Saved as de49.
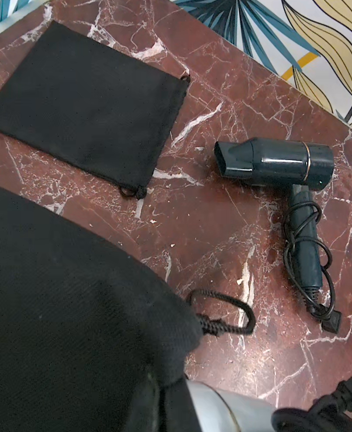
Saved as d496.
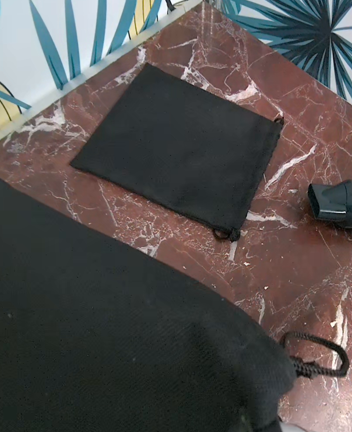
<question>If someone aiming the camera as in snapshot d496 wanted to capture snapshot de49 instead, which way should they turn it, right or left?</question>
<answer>Right.</answer>
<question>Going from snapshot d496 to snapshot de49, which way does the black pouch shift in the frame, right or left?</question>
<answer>Left.</answer>
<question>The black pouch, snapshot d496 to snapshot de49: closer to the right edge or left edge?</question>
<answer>Left edge.</answer>
